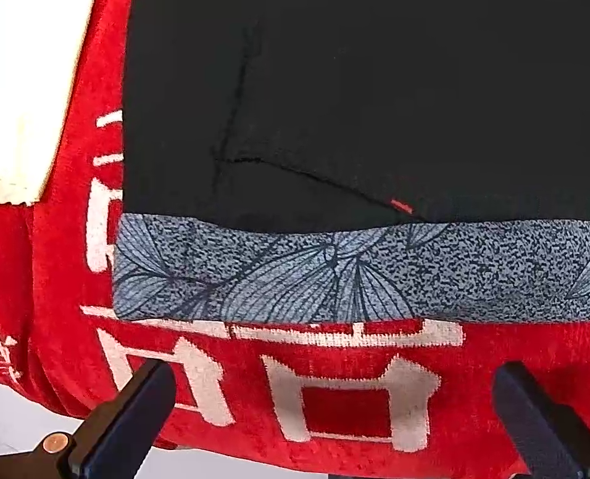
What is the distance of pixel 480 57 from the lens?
0.139m

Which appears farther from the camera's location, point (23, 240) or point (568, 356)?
point (23, 240)

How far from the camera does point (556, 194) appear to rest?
13.1cm

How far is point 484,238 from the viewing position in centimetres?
13.7

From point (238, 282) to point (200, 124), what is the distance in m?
0.074

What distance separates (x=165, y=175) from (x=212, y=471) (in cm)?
76.0

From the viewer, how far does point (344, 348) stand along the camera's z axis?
17.2 cm

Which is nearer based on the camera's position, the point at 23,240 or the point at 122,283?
the point at 122,283

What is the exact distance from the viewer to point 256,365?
184 mm

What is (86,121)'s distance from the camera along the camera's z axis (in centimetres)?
21.1

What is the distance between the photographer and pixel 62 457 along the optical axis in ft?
0.213

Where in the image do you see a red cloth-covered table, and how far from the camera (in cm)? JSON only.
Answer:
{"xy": [348, 412], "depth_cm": 17.6}

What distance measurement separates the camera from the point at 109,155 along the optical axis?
200 mm

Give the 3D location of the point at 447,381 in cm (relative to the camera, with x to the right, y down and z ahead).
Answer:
(7.3, 6.9, 16.4)

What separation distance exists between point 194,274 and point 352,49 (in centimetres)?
12.2

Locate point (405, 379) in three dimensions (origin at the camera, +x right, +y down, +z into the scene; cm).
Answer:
(5.2, 6.7, 16.8)

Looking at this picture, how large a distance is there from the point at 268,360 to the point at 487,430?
12.2 centimetres

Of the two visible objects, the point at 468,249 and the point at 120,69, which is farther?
the point at 120,69
